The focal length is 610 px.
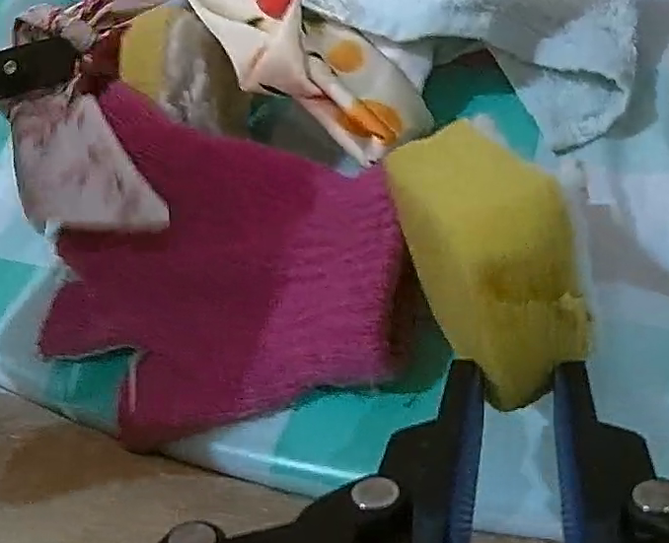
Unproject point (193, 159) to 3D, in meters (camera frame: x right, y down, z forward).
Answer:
(-0.048, -0.036, 0.197)

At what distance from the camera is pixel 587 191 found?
0.574 ft

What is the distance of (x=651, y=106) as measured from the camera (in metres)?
0.184

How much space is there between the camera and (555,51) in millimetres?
199

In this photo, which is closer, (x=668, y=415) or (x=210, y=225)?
(x=668, y=415)

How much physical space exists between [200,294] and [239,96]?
69 mm

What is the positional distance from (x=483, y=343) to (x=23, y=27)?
0.735 feet

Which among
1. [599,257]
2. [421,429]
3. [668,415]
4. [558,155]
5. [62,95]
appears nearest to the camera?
[421,429]

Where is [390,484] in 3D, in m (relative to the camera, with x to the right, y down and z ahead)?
(0.007, 0.030, 0.083)

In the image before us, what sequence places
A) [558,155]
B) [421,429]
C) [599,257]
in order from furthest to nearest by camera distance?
[558,155] → [599,257] → [421,429]

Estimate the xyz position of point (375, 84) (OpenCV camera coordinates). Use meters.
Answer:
(0.012, -0.064, 0.203)

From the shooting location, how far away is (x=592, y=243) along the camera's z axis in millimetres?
165

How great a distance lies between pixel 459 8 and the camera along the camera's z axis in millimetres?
199

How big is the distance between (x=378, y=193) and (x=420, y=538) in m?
0.123

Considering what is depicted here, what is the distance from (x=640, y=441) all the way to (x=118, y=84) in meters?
0.192

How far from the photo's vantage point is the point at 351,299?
6.57 inches

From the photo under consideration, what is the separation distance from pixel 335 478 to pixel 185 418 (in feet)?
0.169

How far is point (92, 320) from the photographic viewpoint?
0.701 feet

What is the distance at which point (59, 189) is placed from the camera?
21.0cm

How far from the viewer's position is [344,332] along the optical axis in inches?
6.41

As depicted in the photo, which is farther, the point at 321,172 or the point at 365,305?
the point at 321,172

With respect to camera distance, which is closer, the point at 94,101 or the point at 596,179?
the point at 596,179

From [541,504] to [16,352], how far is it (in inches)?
8.64
